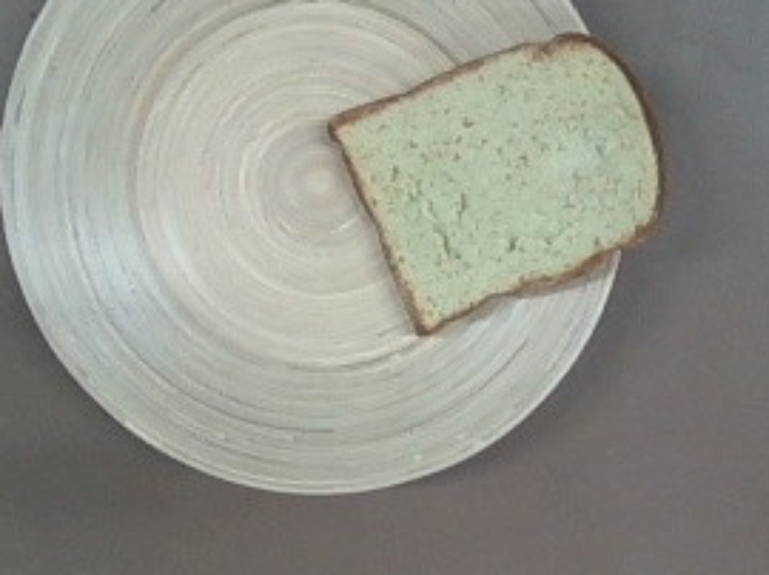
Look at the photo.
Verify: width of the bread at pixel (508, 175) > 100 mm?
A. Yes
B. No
A. Yes
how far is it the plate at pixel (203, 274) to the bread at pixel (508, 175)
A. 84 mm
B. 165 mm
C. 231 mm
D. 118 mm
B. 165 mm
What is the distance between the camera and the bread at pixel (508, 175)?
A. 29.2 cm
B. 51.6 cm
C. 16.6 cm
B. 51.6 cm
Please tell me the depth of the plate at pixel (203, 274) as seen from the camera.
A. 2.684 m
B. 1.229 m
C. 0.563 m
C. 0.563 m
